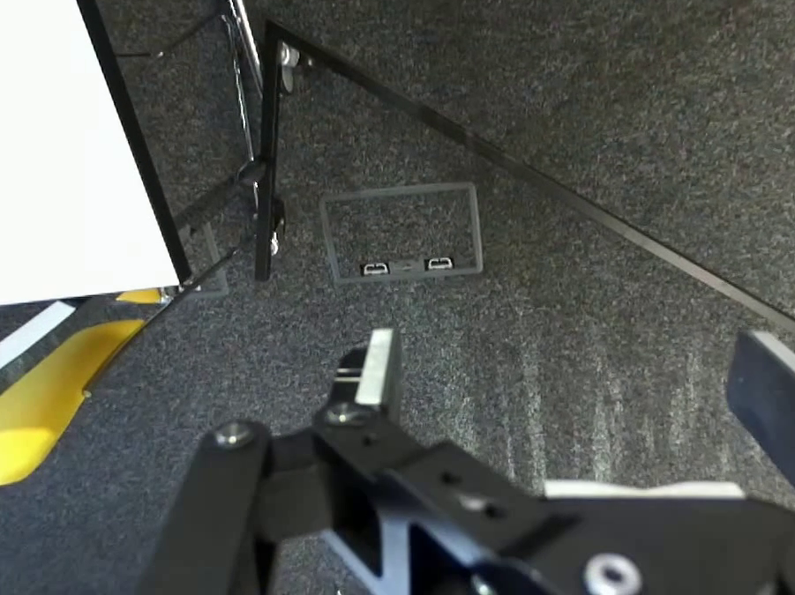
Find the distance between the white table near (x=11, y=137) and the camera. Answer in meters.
0.520 m

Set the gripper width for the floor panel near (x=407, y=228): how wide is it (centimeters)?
21.9 cm

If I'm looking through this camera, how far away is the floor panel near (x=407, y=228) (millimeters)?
1335 mm

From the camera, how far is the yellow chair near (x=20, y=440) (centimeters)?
68.0 cm

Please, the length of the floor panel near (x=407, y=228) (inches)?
13.8 in

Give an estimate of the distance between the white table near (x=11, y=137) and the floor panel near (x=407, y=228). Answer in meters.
0.865 m

